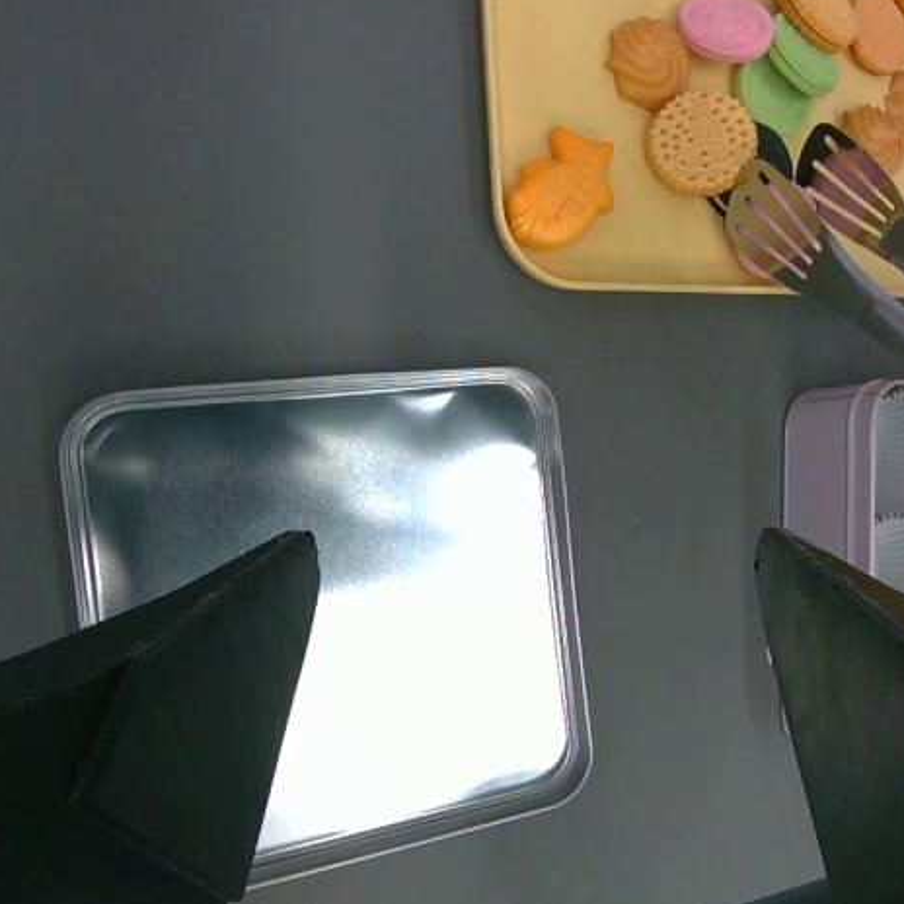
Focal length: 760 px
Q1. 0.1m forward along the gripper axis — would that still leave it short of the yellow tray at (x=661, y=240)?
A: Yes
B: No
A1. A: Yes

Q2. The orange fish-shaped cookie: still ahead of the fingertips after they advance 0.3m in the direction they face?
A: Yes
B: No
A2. B: No

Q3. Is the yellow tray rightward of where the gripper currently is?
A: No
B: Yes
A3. B: Yes

